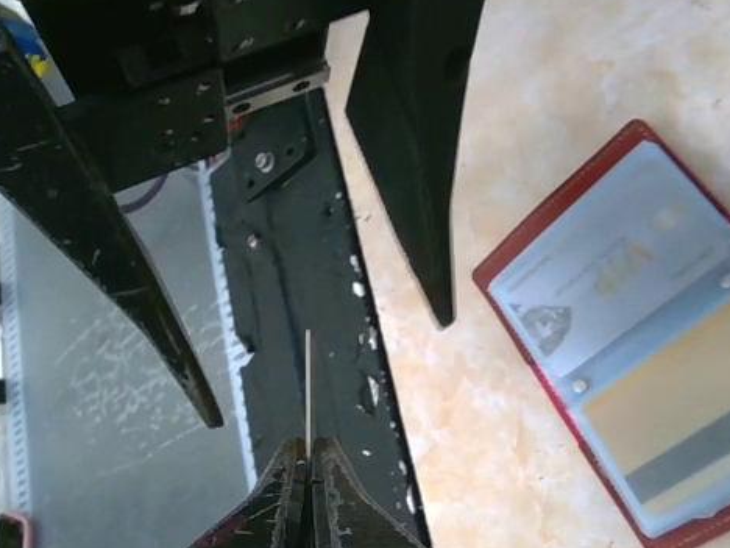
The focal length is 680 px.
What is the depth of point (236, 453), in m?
0.464
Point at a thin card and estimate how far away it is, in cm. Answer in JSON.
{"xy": [638, 238], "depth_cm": 28.1}
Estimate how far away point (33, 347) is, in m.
0.712
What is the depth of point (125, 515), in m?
0.558
